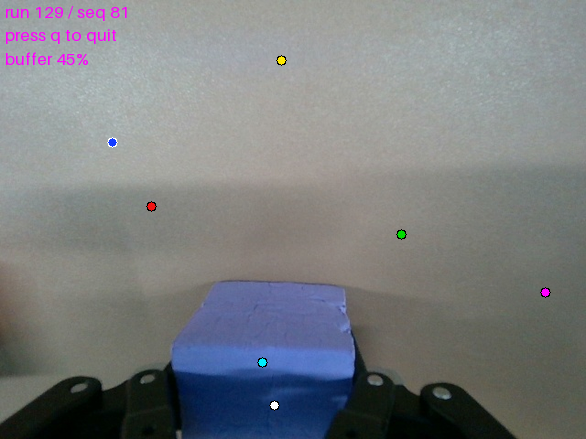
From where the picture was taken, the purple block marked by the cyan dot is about 0.112 metres away.
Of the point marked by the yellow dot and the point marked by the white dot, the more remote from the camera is the point marked by the yellow dot.
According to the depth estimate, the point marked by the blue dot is 0.157 metres from the camera.
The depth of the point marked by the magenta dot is 0.159 metres.
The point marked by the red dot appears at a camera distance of 0.163 metres.
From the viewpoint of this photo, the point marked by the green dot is 0.157 metres away.
